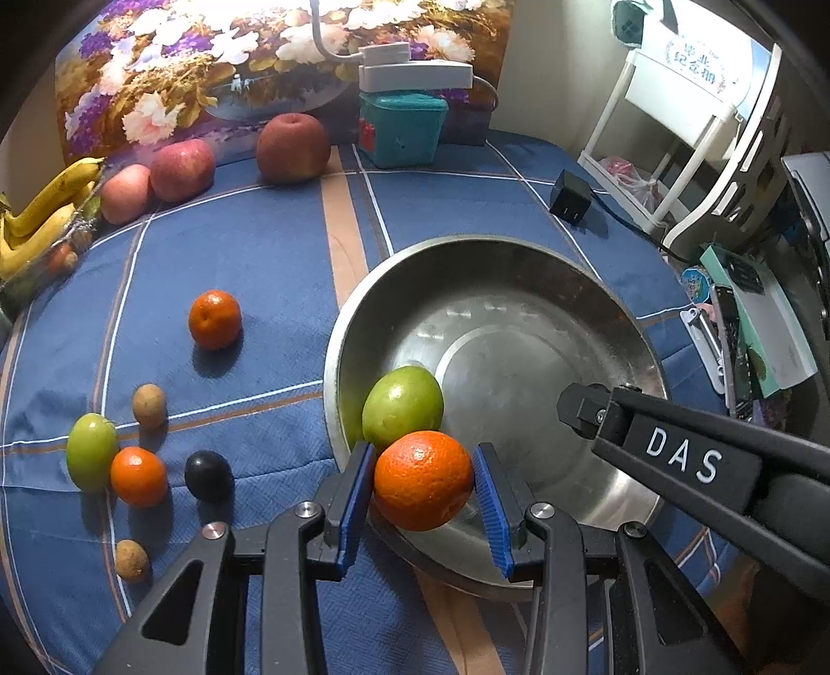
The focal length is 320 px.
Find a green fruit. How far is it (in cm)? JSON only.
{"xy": [402, 405], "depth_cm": 14.7}
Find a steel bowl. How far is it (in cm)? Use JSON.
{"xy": [597, 291], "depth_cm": 22.0}
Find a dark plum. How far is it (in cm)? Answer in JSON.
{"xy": [209, 476], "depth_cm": 12.7}
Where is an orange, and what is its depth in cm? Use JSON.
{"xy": [423, 481], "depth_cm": 9.9}
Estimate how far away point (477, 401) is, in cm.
19.5
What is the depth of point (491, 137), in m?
0.398
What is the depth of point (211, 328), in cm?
16.0
